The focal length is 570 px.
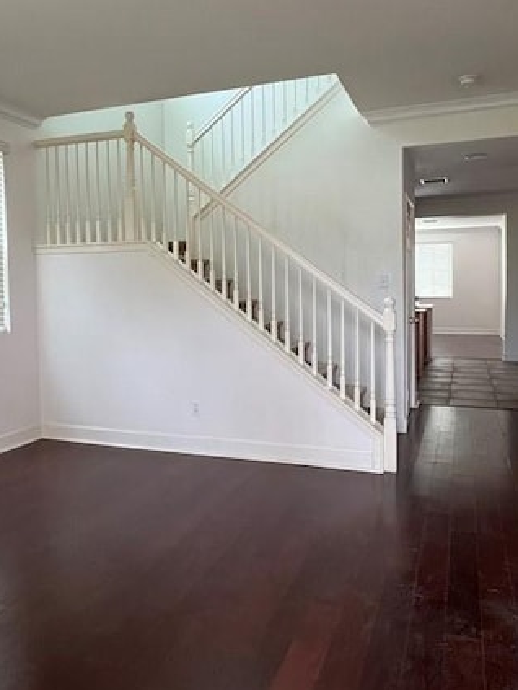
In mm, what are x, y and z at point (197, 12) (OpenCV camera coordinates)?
(-329, -1804, 2939)

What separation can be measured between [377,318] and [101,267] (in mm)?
2309

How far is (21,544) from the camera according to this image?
2933mm

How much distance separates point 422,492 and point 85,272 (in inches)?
124

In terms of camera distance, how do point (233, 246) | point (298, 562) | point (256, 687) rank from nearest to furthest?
1. point (256, 687)
2. point (298, 562)
3. point (233, 246)

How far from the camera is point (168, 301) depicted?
4.50 m

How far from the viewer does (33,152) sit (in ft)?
16.0

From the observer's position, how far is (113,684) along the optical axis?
6.22 feet

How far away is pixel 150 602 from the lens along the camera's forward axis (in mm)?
2363

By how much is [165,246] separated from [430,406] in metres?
3.34

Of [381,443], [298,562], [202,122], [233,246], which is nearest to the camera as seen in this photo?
[298,562]

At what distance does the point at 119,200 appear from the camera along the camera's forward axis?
4832 mm

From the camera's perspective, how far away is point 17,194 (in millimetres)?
4696

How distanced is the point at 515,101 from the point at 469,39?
1.30m

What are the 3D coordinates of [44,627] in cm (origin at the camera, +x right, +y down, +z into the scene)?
(-81, 106, 221)

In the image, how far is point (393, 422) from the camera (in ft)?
13.0

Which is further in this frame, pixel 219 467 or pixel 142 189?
pixel 142 189

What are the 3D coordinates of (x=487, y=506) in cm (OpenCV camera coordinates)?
(132, 92, 334)

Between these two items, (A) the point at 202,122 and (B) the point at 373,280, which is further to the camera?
(A) the point at 202,122

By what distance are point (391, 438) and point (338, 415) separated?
40cm

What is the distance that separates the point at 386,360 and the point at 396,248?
1.30 m

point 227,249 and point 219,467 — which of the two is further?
point 227,249

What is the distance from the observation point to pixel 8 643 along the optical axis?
6.93ft
